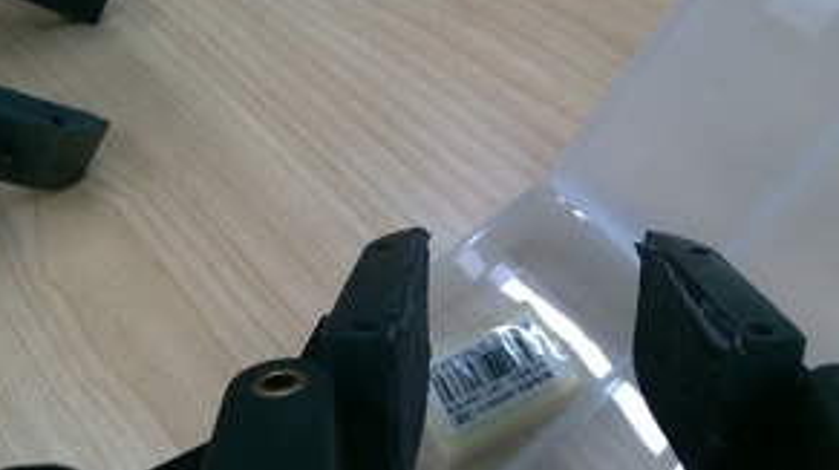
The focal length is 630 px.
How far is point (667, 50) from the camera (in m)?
0.138
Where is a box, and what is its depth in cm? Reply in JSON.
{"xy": [837, 128], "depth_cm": 12.3}
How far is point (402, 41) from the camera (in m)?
0.202
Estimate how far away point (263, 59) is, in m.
0.195
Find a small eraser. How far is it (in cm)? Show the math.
Location: (503, 376)
Opposite edges: (467, 339), (520, 431)
Size in pixels = sqrt((520 - 467)^2 + (431 - 339)^2) = 106 px
Real size: about 2.2 cm
Distance = focal length * real size / size in pixels = 630 * 2.2 / 106 = 13.1 cm
